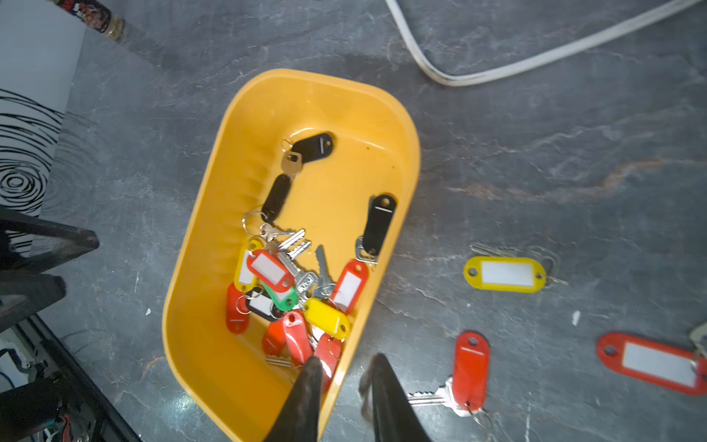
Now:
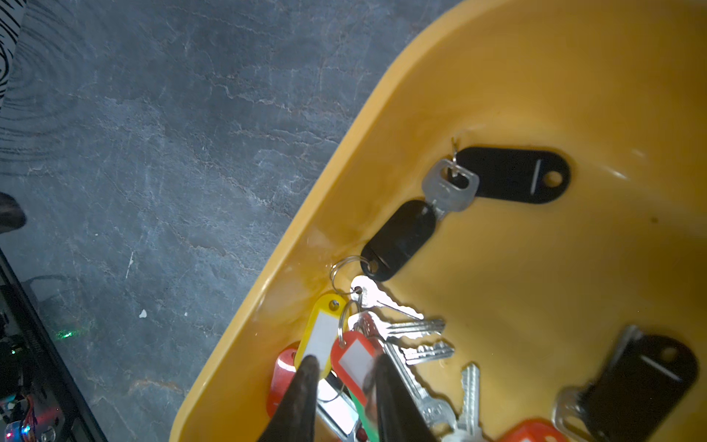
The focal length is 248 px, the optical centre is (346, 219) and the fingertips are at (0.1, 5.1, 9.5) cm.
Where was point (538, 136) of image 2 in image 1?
[320, 128]
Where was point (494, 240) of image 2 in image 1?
[315, 181]
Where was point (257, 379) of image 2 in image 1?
[218, 302]
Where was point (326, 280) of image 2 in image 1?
[245, 231]
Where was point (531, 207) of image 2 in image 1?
[324, 160]
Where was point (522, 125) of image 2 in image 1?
[314, 125]
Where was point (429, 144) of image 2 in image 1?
[277, 145]
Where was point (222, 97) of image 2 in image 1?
[183, 157]
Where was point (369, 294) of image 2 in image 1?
[269, 232]
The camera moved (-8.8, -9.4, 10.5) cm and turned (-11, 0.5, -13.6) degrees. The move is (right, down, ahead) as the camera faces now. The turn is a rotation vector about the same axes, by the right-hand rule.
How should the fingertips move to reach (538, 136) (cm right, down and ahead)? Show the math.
Match in image 1: (320, 128)
Lens distortion: small
Corrected for the turn = (320, 128) rotated by (11, -0.5, 13.6) degrees = (346, 65)
Shift in x = 346 - 538 = -192 px
Pixels from centre = 346 - 346 = 0 px
Depth = (focal length * move right - pixels from centre * move ahead) / shift = (248 * (-8.8) - 0 * 10.5) / (-192) = (-2182.4 - 0) / (-192) = -2182.4 / (-192) = 11.4 cm
Right of the camera ~ 8.8 cm
Down from the camera ~ -3.6 cm
From the fingertips = (right, down, depth) - fingertips = (8.8, -3.6, 11.4) - (0.1, 5.1, 9.5) = (8.7, -8.7, 1.9) cm
Between the fingers? no
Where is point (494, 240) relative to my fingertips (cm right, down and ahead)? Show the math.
Match in image 1: (315, 181)
Lens distortion: small
Corrected for the turn = (315, 181) rotated by (11, -0.5, 13.6) degrees = (327, 124)
Shift in x = 327 - 494 = -167 px
Pixels from centre = 327 - 346 = -19 px
Depth = (focal length * move right - pixels from centre * move ahead) / shift = (248 * (-8.8) - (-19) * 10.5) / (-167) = (-2182.4 - (-199.5)) / (-167) = -1982.9 / (-167) = 11.9 cm
Right of the camera = (x - centre x) * depth / focal length = (494 - 346) * 11.9 / 248 = 7.1 cm
Down from the camera = (y - centre y) * depth / focal length = (240 - 219) * 11.9 / 248 = 1.0 cm
From the fingertips = (right, down, depth) - fingertips = (7.1, 1.0, 11.9) - (0.1, 5.1, 9.5) = (7.0, -4.1, 2.4) cm
Between the fingers? no
